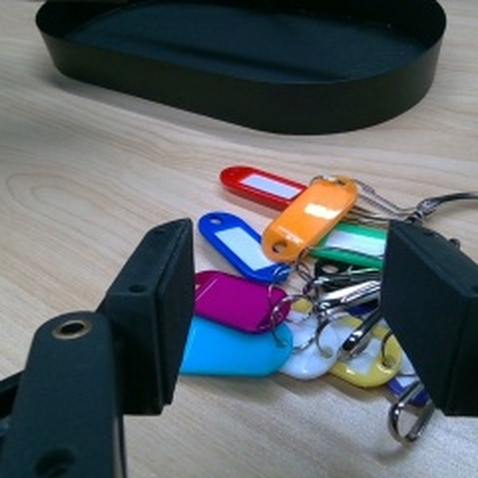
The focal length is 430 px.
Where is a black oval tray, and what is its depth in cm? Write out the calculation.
Pixel: (305, 66)
Edges: (56, 66), (435, 66)
Size in the image = 435 - 56 = 379 px
Real size ≈ 24.6 cm
Depth = focal length * real size / size in the image = 430 * 24.6 / 379 = 27.9 cm
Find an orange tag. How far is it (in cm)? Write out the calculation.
Pixel: (323, 204)
Edges: (269, 257), (348, 178)
Size in the image = sqrt((348 - 269)^2 + (257 - 178)^2) = 112 px
Real size ≈ 4.8 cm
Depth = focal length * real size / size in the image = 430 * 4.8 / 112 = 18.4 cm
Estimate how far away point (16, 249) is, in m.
0.193
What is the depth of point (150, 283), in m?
0.074
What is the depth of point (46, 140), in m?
0.252
